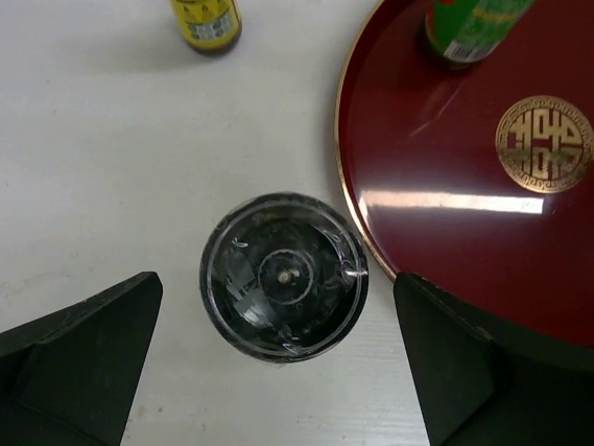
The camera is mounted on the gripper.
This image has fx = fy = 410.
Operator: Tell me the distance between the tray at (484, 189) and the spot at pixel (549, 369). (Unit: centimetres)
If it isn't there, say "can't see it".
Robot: 24.5
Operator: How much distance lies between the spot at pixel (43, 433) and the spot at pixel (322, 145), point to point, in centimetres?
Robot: 24.4
